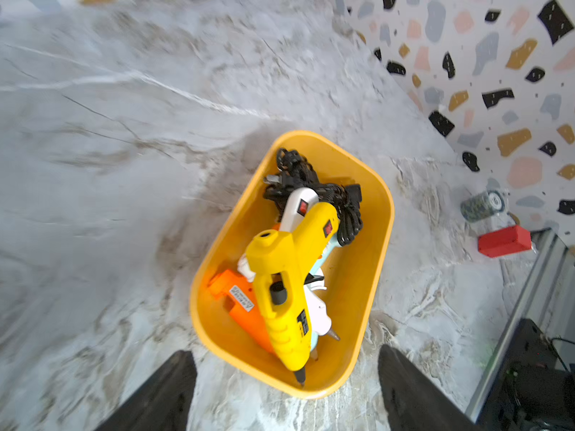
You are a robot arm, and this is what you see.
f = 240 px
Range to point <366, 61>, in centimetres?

Around 47.3 centimetres

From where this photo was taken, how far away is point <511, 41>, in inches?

Around 15.7 inches

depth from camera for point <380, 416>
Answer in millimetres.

Around 270 millimetres

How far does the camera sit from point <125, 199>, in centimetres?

Around 26.5 centimetres

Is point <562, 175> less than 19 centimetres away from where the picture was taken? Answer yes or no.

No

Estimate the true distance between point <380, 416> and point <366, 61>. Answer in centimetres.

Around 53.3 centimetres

